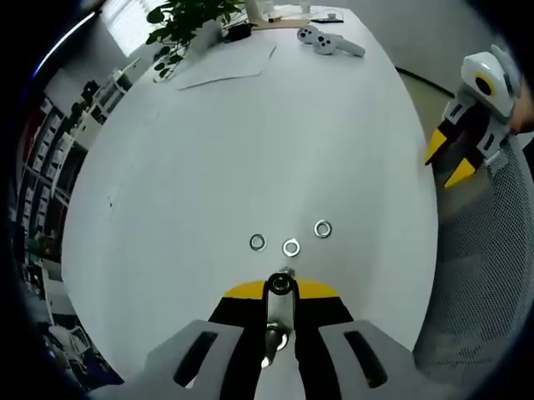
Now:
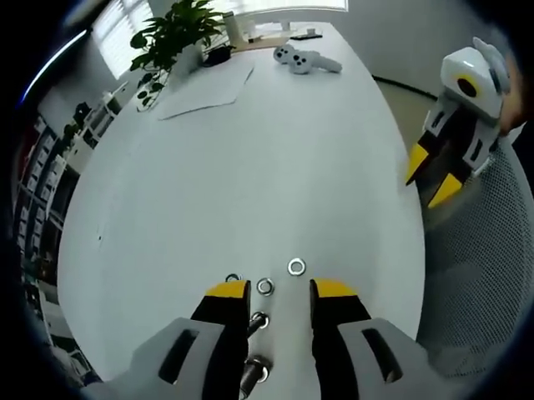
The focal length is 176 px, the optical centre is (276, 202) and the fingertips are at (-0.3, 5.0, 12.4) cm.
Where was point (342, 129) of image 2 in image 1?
[366, 108]
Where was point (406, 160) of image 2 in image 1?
[425, 144]
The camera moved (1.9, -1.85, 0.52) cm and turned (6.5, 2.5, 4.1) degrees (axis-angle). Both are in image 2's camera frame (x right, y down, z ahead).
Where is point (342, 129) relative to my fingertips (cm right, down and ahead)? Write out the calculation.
Same point in image 1: (366, 108)
Lens distortion: too large to triangulate
Depth by eye: about 24.9 cm
Right of the camera: about 10.4 cm
Down from the camera: about -11.7 cm
From the fingertips = (right, down, depth) - fingertips = (10.4, -11.7, 24.9) - (-0.3, 5.0, 12.4) = (10.7, -16.7, 12.5) cm
If I closed now, would that point be between the fingertips? no
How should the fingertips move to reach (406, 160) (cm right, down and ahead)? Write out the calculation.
Same point in image 1: (425, 144)
Lens distortion: too large to triangulate
Depth by eye: about 21.0 cm
Right of the camera: about 19.9 cm
Down from the camera: about -6.5 cm
From the fingertips = (right, down, depth) - fingertips = (19.9, -6.5, 21.0) - (-0.3, 5.0, 12.4) = (20.2, -11.5, 8.6) cm
If I closed now, would that point be between the fingertips? no
